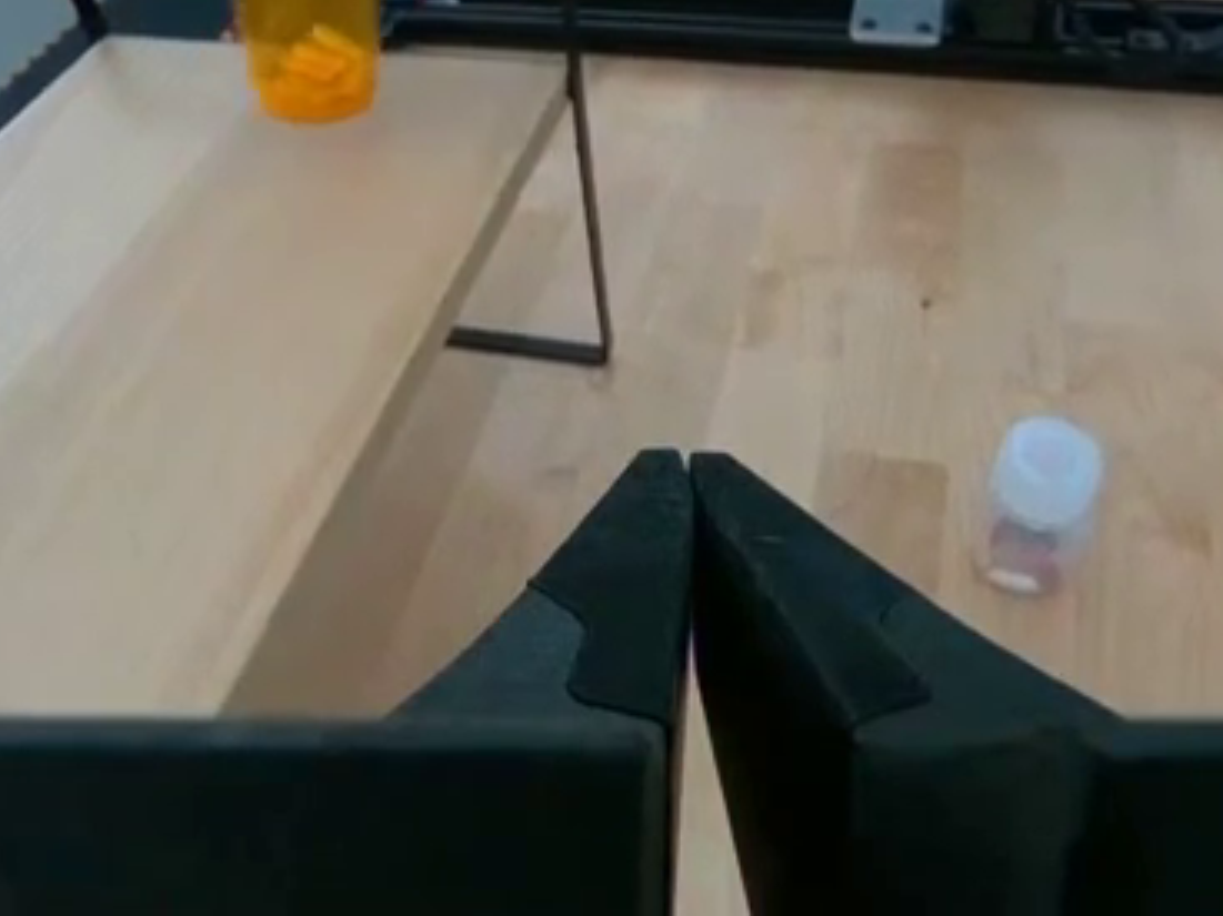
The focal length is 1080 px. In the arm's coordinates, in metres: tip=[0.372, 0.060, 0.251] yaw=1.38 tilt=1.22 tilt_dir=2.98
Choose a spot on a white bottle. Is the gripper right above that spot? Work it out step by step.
White bottle: pixel (1051, 464)
Spot straight below the gripper: below the image
Gap right in the image ≈ 0.123 m
Gap up in the image ≈ 0.167 m
Image right, in the arm's axes = (cos(yaw), sin(yaw)) = (cos(1.38), sin(1.38)) = (0.190, 0.982)
Image up, in the arm's axes = (-sin(yaw), cos(yaw)) = (-0.982, 0.190)
Move = gap right × image right + gap up × image up = 0.123 × (0.190, 0.982) + 0.167 × (-0.982, 0.190) = (-0.141, 0.153) m
Target = tip + move = (0.372, 0.060) + (-0.141, 0.153) = (0.231, 0.213) m
Length of the move = √((-0.141)² + 0.153²) = 0.208 m
Lined up (within 0.02 m)? 0.208 ≥ 0.02, so no
